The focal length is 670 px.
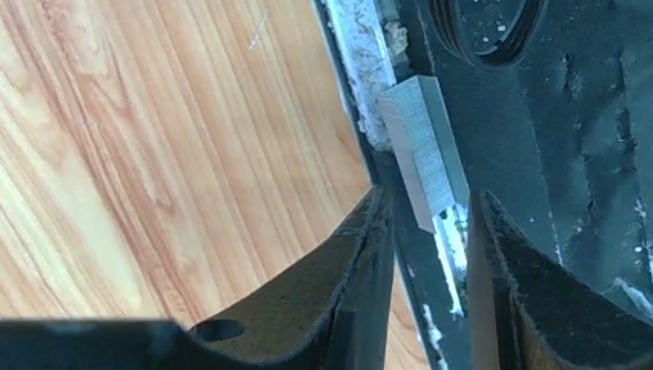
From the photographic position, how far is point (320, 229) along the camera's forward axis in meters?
0.177

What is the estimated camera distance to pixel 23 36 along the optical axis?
6.48 inches

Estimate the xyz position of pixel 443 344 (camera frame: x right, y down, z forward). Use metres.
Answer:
(0.033, 0.044, 0.187)

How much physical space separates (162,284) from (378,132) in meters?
0.077

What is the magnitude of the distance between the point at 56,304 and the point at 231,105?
0.274 feet

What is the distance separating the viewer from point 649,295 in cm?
16.4

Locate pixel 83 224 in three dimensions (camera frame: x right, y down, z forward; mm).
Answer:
(-63, 10, 188)

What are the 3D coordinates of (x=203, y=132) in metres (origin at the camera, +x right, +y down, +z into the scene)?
(-0.029, -0.013, 0.169)

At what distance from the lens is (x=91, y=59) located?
0.164 metres

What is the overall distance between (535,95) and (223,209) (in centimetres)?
8.5

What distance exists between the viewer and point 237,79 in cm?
16.1

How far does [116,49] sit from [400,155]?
0.071 m

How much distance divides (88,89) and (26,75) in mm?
15

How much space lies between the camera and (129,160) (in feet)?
0.579

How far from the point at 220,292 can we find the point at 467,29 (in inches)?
3.93

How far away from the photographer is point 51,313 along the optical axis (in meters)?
0.206

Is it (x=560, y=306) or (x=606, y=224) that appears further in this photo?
(x=606, y=224)

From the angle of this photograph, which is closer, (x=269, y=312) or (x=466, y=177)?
(x=269, y=312)

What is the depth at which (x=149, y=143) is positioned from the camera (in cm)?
17.3

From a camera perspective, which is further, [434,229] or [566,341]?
[434,229]

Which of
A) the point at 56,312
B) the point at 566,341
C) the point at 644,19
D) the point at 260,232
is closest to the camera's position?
the point at 566,341

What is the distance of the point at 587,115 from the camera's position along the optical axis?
0.144 m

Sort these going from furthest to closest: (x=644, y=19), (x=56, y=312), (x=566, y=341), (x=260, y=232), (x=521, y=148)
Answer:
(x=56, y=312) > (x=260, y=232) > (x=521, y=148) > (x=644, y=19) > (x=566, y=341)
